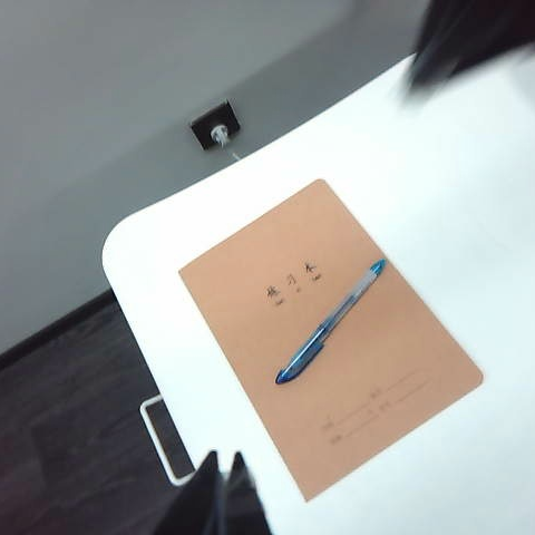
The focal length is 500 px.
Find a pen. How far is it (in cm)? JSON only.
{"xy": [331, 322], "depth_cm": 46.6}
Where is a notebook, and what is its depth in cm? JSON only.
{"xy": [240, 301], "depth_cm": 49.9}
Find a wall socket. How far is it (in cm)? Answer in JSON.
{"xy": [213, 122], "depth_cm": 98.7}
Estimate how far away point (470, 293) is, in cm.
45.3
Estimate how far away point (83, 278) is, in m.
1.208
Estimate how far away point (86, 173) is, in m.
0.944
